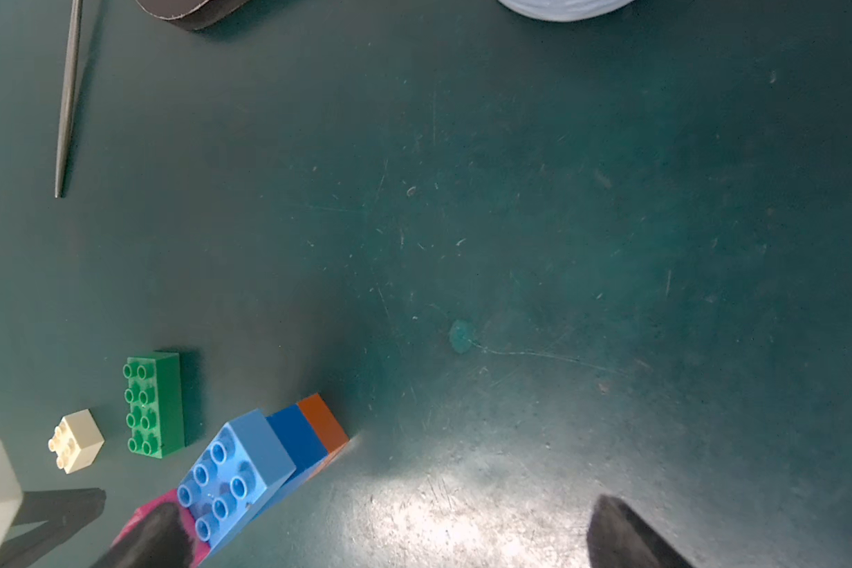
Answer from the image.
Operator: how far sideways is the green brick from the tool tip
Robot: Left: 0.157 metres
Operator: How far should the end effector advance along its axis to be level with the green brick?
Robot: 0.194 metres
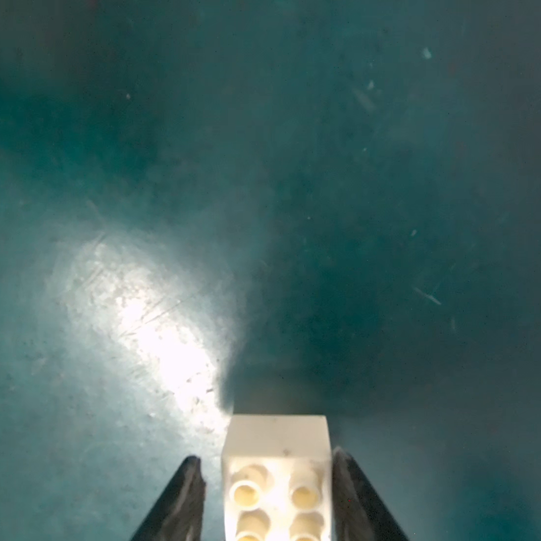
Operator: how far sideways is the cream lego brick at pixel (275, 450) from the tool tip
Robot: Right: 0.004 metres
